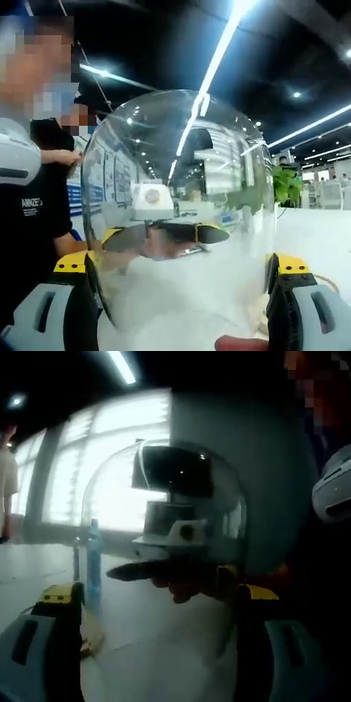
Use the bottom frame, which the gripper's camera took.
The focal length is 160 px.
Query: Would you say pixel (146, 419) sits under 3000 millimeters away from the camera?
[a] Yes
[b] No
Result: [a]
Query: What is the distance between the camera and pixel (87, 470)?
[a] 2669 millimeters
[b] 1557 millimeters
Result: [b]
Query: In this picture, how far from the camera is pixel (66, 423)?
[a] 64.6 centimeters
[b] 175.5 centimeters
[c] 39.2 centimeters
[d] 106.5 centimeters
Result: [b]
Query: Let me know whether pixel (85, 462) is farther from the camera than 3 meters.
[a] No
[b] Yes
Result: [a]
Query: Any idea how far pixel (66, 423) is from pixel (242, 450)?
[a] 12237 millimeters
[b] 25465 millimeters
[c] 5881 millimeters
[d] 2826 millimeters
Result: [d]
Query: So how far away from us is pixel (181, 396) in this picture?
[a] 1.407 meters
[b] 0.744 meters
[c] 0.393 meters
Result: [a]
